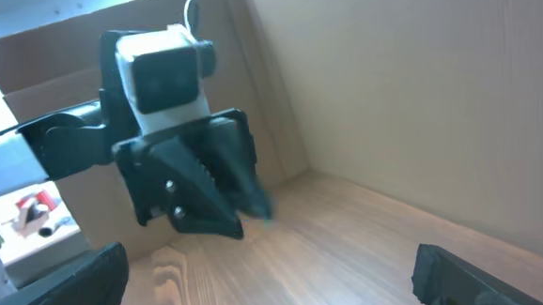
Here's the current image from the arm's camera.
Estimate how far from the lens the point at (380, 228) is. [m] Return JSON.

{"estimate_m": 0.726}

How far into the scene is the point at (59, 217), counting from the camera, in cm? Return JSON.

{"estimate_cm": 182.9}

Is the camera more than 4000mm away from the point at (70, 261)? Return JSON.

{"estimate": false}

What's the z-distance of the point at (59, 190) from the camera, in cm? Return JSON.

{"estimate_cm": 89.7}

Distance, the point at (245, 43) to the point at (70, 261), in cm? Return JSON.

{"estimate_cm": 163.8}

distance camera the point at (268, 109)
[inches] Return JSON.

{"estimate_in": 43.4}

